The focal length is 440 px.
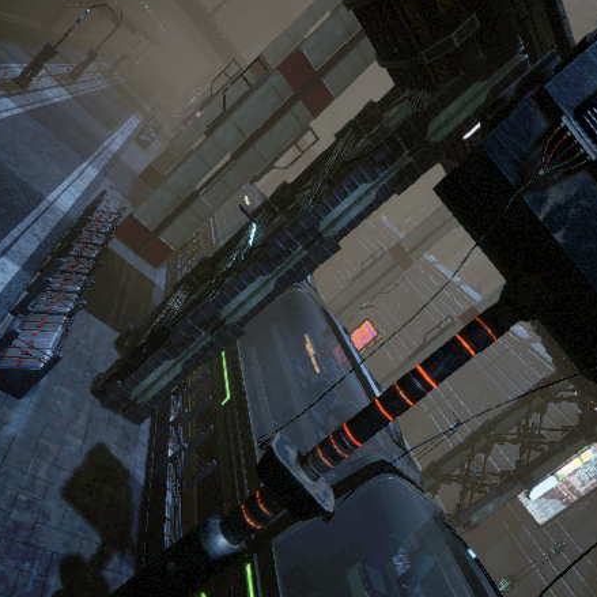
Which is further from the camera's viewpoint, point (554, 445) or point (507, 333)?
point (507, 333)

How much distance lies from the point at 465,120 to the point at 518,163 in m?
6.83

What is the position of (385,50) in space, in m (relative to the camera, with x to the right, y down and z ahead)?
(1.96, -5.35, 9.89)

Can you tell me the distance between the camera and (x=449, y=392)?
121ft

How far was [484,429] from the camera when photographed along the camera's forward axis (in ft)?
59.0

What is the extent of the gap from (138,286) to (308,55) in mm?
10698

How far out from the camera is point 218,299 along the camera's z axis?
10.0 m

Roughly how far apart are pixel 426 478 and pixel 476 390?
1918 centimetres

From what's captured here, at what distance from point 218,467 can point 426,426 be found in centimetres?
2955

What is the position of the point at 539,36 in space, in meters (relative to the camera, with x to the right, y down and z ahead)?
(4.60, -4.94, 8.36)

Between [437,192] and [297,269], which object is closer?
[437,192]

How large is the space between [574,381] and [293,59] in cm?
1616

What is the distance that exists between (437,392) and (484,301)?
637 inches

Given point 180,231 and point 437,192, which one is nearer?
point 437,192

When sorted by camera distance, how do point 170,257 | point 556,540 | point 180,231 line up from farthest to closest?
1. point 556,540
2. point 170,257
3. point 180,231

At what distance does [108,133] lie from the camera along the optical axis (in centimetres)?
2987

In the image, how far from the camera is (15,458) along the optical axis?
7912mm

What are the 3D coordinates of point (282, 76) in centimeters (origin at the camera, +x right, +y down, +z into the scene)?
(-51, -821, 1724)

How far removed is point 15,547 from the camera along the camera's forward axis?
6.78m

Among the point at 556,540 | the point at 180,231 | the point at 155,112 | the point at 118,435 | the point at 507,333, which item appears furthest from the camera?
the point at 155,112

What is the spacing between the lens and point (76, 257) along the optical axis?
45.4 feet

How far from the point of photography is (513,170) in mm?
3326

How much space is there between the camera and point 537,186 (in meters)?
3.30
